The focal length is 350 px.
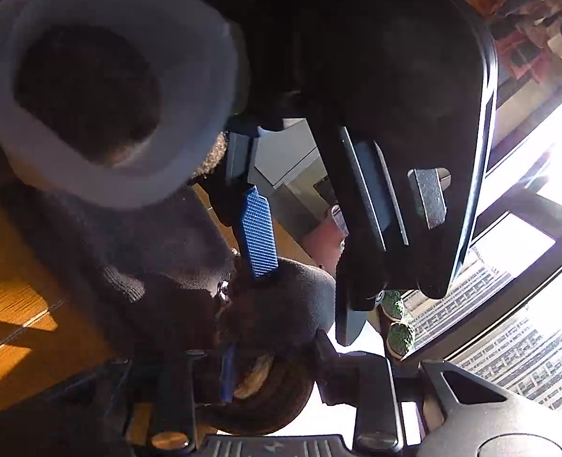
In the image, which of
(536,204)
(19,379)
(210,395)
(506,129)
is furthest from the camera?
(506,129)

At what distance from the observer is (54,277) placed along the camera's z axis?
0.150m

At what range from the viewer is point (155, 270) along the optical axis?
20.8 centimetres

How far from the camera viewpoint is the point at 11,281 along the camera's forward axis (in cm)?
12.8

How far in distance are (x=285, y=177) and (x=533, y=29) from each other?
212.1 cm

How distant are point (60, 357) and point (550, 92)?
3.161 meters

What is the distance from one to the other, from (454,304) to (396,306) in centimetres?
32.9

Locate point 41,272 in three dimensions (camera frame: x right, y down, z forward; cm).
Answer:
(-11.8, 2.0, 14.6)

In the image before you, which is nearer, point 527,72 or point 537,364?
point 537,364

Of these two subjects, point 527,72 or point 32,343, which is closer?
point 32,343

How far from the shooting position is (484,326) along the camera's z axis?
1.237 metres

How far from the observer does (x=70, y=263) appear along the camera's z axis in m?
0.163

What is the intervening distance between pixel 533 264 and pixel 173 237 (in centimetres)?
145.4

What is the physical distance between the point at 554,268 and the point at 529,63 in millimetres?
1593

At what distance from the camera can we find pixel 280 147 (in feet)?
8.437

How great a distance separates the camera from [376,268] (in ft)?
0.454

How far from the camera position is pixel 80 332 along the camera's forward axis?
0.145m

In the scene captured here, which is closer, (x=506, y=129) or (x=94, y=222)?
(x=94, y=222)

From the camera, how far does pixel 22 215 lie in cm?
15.4

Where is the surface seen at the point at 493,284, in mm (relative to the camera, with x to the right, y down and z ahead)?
(1001, 246, 1442)

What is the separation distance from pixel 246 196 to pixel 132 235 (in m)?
0.083

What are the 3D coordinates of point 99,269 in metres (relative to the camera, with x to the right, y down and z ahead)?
(-0.097, 0.021, 0.171)

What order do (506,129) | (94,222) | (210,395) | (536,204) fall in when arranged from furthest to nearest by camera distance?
1. (506,129)
2. (536,204)
3. (94,222)
4. (210,395)
